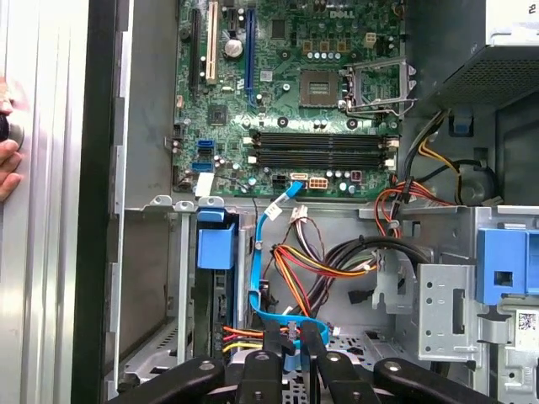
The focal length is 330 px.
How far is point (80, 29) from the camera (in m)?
0.394
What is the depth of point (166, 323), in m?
0.356
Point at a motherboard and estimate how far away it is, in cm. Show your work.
Pixel: (290, 86)
Endpoints: (176, 94), (404, 100)
Size in the image = √((404 - 176)² + (100 - 94)²) = 228 px
Actual size ≈ 24.1 cm
Distance from the camera = focal length · actual size / size in the image = 330 · 24.1 / 228 = 34.9 cm
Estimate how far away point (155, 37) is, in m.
0.317
